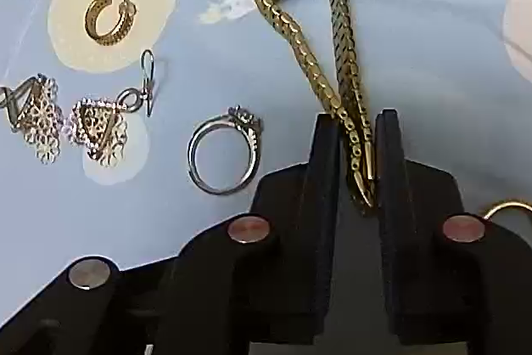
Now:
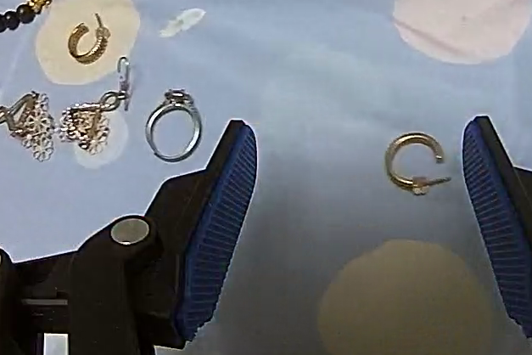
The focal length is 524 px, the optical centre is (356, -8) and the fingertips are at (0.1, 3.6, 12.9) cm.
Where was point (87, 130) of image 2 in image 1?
[100, 135]
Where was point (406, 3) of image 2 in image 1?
[520, 16]
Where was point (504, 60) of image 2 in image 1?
out of view
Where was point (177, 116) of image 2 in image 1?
[228, 137]
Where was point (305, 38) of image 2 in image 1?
[386, 50]
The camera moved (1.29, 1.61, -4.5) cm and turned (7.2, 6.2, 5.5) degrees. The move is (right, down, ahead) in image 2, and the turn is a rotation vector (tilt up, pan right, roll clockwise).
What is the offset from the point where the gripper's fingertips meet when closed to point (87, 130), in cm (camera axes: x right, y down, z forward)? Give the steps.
In image 1: (100, 135)
Lens distortion: large, but it has little effect on this depth
With the camera's turn undone = (100, 135) rotated by (-7.2, -6.2, -5.5) degrees = (31, 250)
Parallax in y = 250 - 130 = 120 px
Pixels from centre = 250 - (-8) = 258 px
Depth = (focal length * move down - pixels from centre * move ahead) / parallax = (524 * 1.61 - 258 * (-4.5)) / 120 = (843.64 - (-1161)) / 120 = 2004.64 / 120 = 16.7 cm
Right of the camera: about -9.8 cm
Down from the camera: about 5.0 cm
Offset = (right, down, depth) - fingertips = (-9.8, 5.0, 16.7) - (0.1, 3.6, 12.9) = (-9.9, 1.4, 3.8) cm
Would closing now pinch that exact spot? no
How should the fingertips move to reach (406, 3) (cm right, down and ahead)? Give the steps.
In image 1: (520, 16)
Lens distortion: small
With the camera's turn undone = (520, 16) rotated by (-7.2, -6.2, -5.5) degrees = (466, 68)
Parallax in y = 68 - 3 = 65 px
Pixels from centre = 68 - (-8) = 76 px
Depth = (focal length * move down - pixels from centre * move ahead) / parallax = (524 * 1.61 - 76 * (-4.5)) / 65 = (843.64 - (-342)) / 65 = 1185.64 / 65 = 18.2 cm
Right of the camera = (x - centre x) * depth / focal length = (406 - 356) * 18.2 / 524 = 1.7 cm
Down from the camera = (y - centre y) * depth / focal length = (3 - (-8)) * 18.2 / 524 = 0.4 cm
Offset = (right, down, depth) - fingertips = (1.7, 0.4, 18.2) - (0.1, 3.6, 12.9) = (1.6, -3.2, 5.3) cm
Would closing now pinch that exact spot? no
